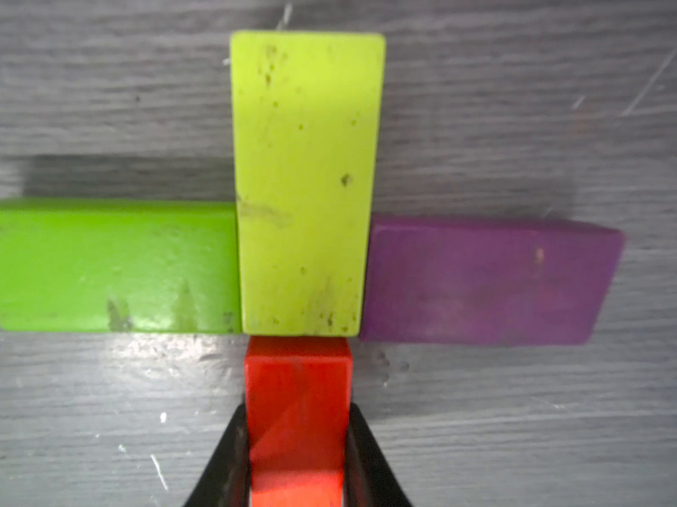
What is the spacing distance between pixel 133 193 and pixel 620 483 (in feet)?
0.600

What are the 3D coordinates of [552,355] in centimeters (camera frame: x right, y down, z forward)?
(6.3, 2.9, 9.5)

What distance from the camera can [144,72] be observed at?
0.058 meters

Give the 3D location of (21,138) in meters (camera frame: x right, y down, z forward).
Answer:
(-0.075, -0.026, 0.058)

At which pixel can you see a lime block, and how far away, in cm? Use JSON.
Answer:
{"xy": [305, 184], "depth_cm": 5.8}

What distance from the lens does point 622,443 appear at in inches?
4.28

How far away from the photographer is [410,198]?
0.075 meters

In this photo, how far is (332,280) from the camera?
0.064 meters

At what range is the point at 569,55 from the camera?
0.229 feet

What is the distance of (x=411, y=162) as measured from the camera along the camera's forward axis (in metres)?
0.072

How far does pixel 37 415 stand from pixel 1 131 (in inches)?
3.25

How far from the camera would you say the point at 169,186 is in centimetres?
6.6

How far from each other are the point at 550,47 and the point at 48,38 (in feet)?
0.358

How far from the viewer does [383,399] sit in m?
0.093

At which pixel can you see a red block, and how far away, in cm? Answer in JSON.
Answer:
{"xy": [298, 381], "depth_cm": 7.1}

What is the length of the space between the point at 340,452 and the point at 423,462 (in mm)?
41

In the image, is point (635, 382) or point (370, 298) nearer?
point (370, 298)

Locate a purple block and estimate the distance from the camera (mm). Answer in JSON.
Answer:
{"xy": [489, 285], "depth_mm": 72}

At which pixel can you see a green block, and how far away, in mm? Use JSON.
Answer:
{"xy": [107, 267], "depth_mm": 58}

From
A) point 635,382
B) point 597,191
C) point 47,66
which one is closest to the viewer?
point 47,66

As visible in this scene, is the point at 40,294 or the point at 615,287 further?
the point at 615,287
